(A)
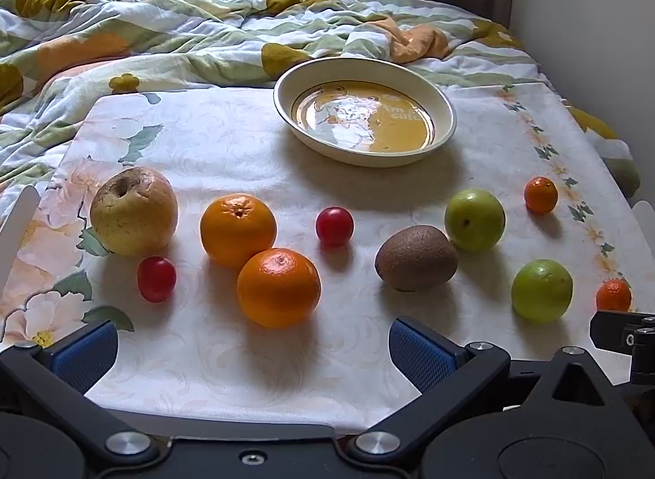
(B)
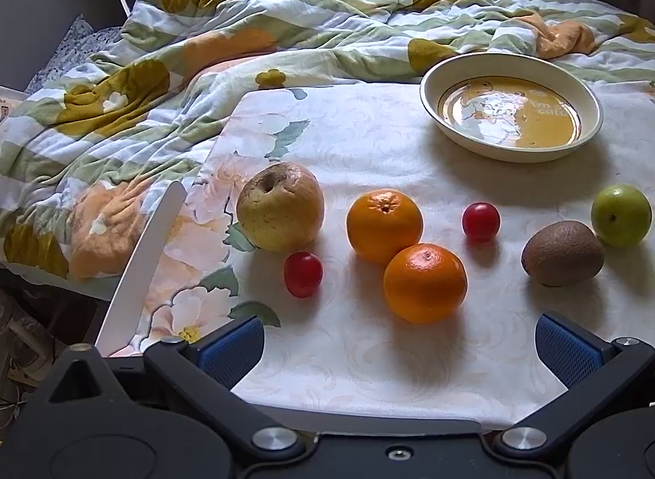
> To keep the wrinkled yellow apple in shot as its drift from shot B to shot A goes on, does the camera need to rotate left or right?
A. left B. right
A
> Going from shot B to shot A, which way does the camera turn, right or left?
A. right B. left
A
